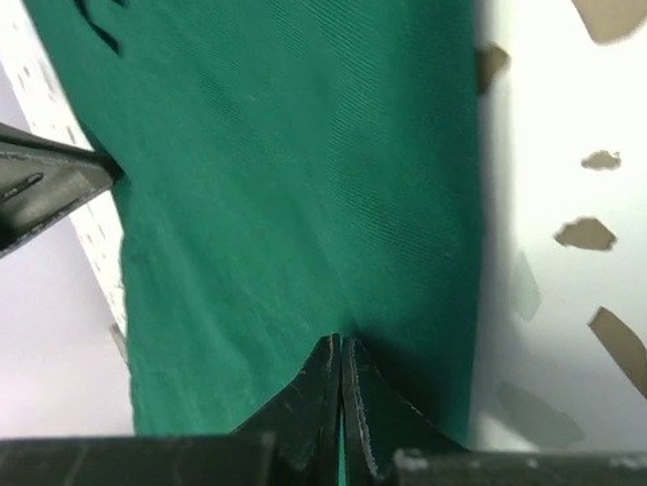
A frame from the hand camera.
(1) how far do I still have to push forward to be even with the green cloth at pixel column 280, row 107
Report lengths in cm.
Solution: Looks like 3.7 centimeters.
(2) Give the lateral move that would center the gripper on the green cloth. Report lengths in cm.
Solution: Close to 1.5 centimeters to the left.
